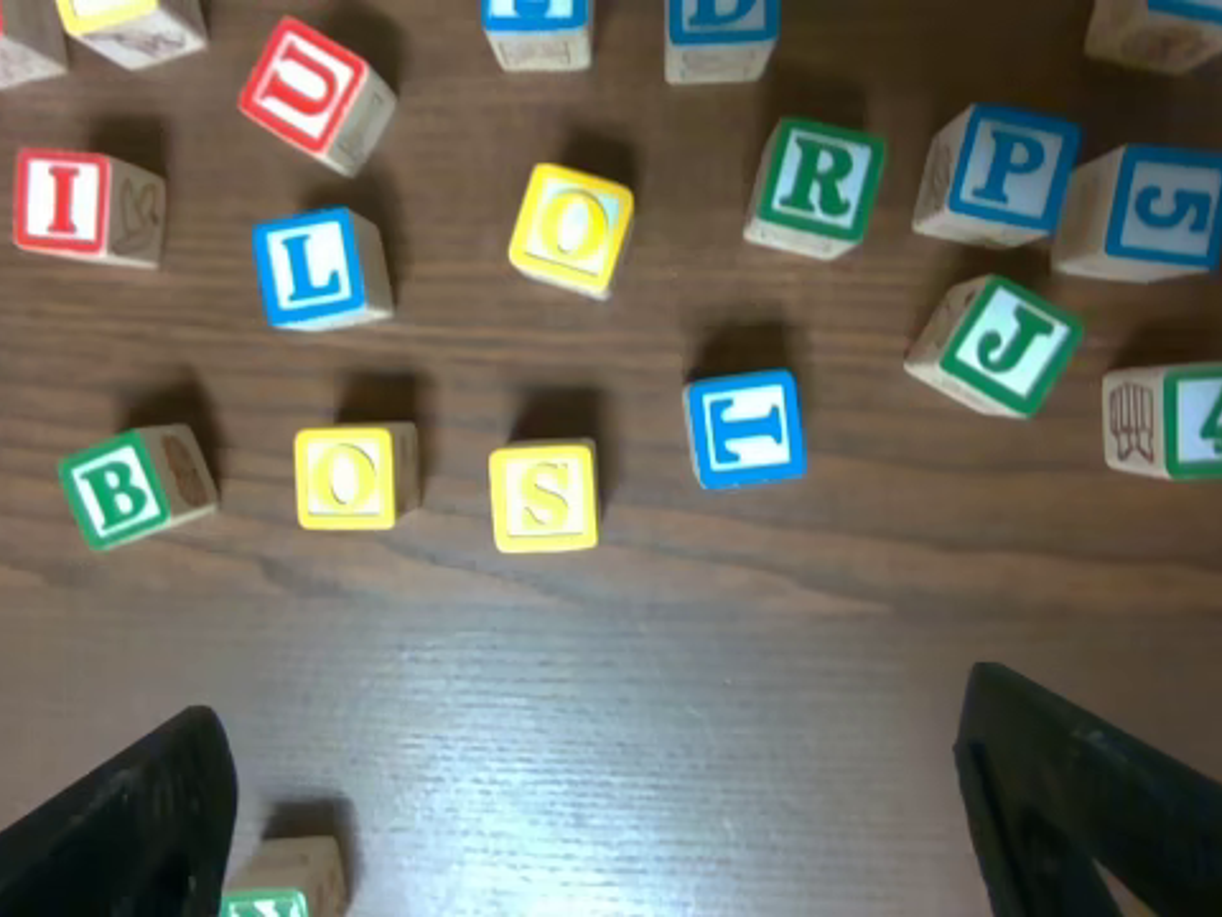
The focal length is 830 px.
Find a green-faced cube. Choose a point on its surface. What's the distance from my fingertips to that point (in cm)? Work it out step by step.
Where the fingertips would meet: at (567, 757), depth: about 9.5 cm
Green-faced cube: at (823, 161), depth: about 22.7 cm
Ahead = object depth - fingertip depth = 22.7 - 9.5 = 13.2 cm
Right of the fingertips: about 7.0 cm
Down from the fingertips: about -11.5 cm
Total distance = sqrt(ahead^2 + right^2 + down^2) = sqrt(13.2^2 + 7.0^2 + (-11.5)^2) = 18.9 cm
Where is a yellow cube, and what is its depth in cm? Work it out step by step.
Pixel: (574, 220)
Opposite edges: (556, 283), (589, 175)
Apparent span = sqrt((589 - 556)^2 + (283 - 175)^2) = 113 px
True span: about 3.1 cm
Depth = focal length * true span / apparent span = 830 * 3.1 / 113 = 22.8 cm
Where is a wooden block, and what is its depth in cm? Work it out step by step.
Pixel: (319, 100)
Opposite edges: (291, 145), (347, 51)
Apparent span = sqrt((347 - 291)^2 + (145 - 51)^2) = 109 px
True span: about 3.1 cm
Depth = focal length * true span / apparent span = 830 * 3.1 / 109 = 23.6 cm
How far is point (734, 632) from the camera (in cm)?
27.1
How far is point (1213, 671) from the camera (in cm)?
25.9
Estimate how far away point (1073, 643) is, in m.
0.262
